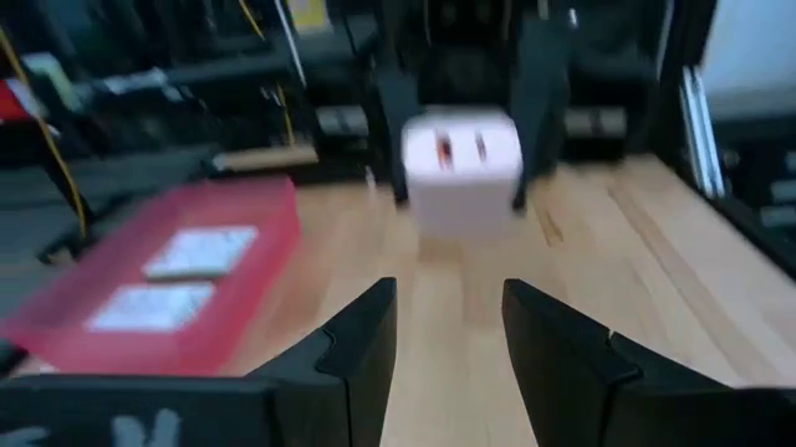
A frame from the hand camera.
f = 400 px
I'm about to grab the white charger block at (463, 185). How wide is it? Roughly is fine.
4 centimetres
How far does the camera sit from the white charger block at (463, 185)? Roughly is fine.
15 centimetres
